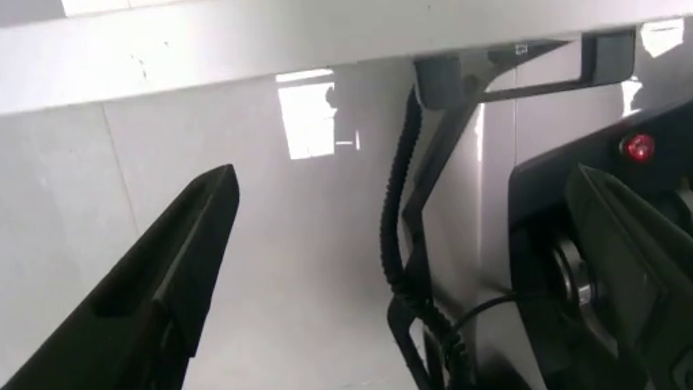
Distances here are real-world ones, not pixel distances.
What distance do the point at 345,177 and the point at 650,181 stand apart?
0.38m

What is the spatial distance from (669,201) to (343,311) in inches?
18.85

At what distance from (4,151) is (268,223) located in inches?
14.98

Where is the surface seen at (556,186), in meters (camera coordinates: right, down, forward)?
(0.201, -0.008, 0.412)

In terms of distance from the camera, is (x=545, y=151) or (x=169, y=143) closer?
(x=545, y=151)

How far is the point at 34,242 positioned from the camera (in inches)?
27.24

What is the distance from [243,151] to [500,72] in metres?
0.38

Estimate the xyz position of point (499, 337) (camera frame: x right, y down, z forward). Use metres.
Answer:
(0.156, 0.146, 0.439)

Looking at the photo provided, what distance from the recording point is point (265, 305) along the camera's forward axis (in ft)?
2.35

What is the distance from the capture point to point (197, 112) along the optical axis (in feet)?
2.03

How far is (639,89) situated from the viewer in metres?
0.38

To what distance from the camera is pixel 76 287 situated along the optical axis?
71.9 centimetres

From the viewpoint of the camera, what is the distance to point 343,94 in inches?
23.84

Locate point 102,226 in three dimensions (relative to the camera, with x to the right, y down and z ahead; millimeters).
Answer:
(-366, 47, 682)

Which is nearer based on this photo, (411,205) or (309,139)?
(411,205)

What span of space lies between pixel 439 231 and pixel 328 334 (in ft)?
1.25

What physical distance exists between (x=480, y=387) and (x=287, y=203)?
36.2 cm

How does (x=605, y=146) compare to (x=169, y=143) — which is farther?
(x=169, y=143)

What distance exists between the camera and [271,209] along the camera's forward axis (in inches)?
26.06

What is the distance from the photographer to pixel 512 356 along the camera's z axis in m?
0.45

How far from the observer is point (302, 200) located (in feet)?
2.15
